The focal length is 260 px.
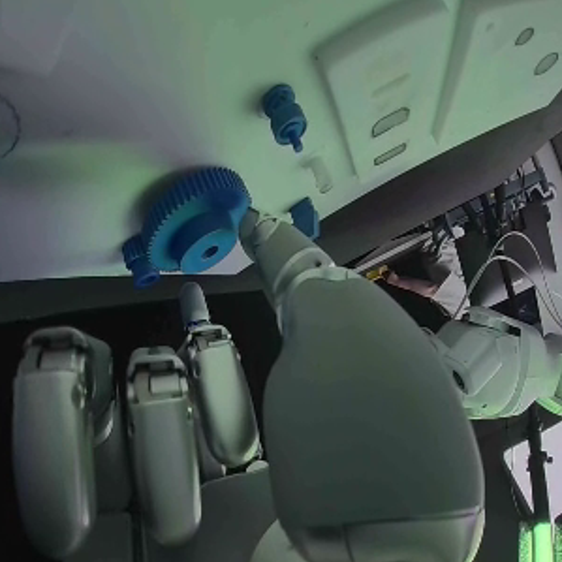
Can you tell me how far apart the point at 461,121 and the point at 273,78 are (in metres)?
0.15

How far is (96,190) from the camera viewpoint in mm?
87

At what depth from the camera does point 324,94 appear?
10.1cm

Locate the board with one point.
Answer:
(202, 4)

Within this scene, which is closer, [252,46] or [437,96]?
[252,46]

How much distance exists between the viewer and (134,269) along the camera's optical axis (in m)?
0.13

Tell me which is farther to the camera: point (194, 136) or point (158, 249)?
point (158, 249)

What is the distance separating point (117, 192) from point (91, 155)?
24 mm

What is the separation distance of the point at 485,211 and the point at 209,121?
0.84 m

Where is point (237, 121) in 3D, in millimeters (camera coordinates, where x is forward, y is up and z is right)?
(97, 53, -17)

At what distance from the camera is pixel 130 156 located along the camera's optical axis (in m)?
0.08

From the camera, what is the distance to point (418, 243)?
4.604ft

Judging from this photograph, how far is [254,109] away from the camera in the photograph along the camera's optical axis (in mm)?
96

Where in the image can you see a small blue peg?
(282, 109)

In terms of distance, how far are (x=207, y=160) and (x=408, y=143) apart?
131 millimetres

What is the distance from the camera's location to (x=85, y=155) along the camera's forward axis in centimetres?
7.0

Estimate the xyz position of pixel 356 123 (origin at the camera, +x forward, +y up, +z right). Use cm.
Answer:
(11.5, 6.3, 3.7)

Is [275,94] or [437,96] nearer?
[275,94]

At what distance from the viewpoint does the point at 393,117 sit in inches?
4.68
